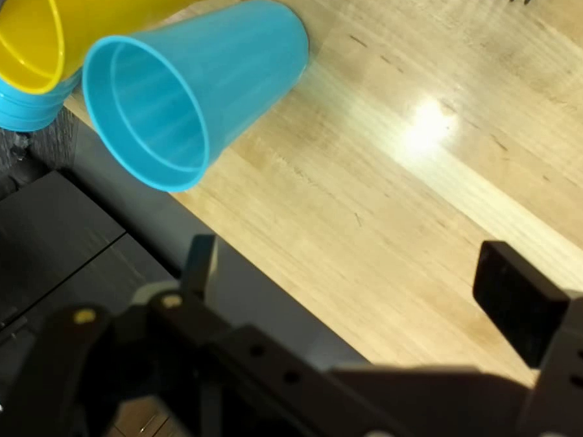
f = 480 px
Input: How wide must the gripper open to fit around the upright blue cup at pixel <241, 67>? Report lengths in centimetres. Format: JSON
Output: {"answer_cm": 6.4}
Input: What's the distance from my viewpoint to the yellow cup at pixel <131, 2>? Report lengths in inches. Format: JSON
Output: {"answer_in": 9.3}
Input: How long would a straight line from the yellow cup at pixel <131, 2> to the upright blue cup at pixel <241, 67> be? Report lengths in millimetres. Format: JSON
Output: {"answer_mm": 68}
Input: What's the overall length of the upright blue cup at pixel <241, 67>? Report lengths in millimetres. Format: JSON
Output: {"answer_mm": 121}
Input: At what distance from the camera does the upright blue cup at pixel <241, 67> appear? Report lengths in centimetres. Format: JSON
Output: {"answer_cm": 21.8}
